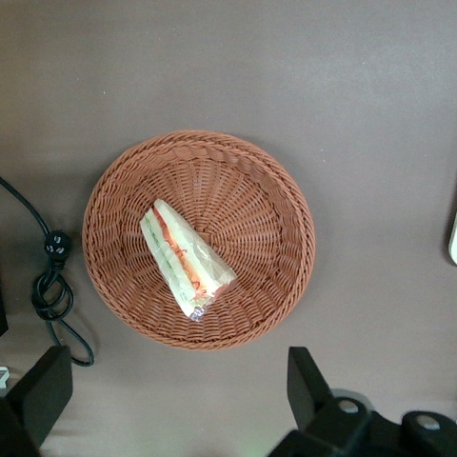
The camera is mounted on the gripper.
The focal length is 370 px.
the sandwich distance from fingertips: 0.265 m
gap fingertips the basket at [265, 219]: 0.344 m
